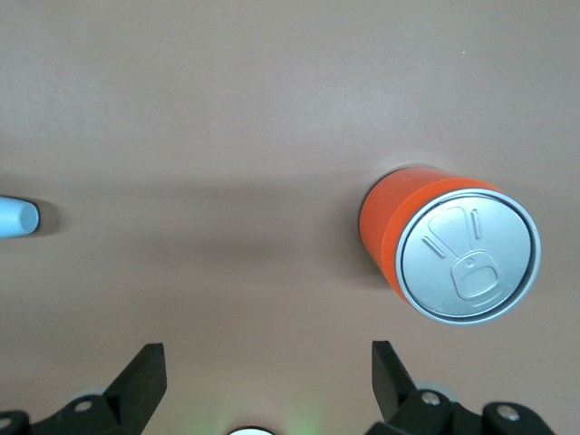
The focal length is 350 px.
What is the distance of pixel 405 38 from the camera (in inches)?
21.07

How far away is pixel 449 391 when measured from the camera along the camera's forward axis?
66.4 cm

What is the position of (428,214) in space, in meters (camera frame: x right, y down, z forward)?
(0.150, -0.005, 0.385)

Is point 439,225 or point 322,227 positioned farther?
point 322,227

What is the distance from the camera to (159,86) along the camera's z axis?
1.850 feet

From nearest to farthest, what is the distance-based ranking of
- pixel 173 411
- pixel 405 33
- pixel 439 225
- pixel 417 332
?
pixel 439 225, pixel 405 33, pixel 417 332, pixel 173 411

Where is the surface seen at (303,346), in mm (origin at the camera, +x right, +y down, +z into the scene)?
(20, 239, 656)

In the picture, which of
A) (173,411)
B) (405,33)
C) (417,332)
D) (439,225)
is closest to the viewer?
(439,225)

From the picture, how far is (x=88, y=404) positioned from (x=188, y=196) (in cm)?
51.9

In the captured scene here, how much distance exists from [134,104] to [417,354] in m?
0.666

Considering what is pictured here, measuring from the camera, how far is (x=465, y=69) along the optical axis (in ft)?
1.777

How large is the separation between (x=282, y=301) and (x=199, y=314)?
0.512ft

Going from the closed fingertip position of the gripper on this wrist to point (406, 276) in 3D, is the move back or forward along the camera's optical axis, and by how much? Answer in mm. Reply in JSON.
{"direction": "forward", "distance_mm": 235}

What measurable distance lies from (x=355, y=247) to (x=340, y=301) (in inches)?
4.09

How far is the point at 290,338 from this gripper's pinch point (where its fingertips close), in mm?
516

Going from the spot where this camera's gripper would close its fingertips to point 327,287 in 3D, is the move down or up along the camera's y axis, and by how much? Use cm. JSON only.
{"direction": "down", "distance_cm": 6.3}

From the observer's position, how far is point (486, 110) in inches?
21.79

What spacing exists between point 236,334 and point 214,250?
0.552 feet

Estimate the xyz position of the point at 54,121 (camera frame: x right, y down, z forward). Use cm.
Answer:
(-39.8, -16.3, 58.2)

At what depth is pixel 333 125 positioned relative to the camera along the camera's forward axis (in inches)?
22.35

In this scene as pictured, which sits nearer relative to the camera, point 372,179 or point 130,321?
point 372,179

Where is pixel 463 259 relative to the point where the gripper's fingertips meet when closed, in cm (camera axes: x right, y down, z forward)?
(20.4, -1.4, 22.9)

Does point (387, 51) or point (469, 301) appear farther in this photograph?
point (387, 51)

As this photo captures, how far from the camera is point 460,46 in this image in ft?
1.755

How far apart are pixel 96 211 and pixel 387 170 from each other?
0.507 metres

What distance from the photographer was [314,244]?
612mm

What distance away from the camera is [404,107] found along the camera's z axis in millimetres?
557
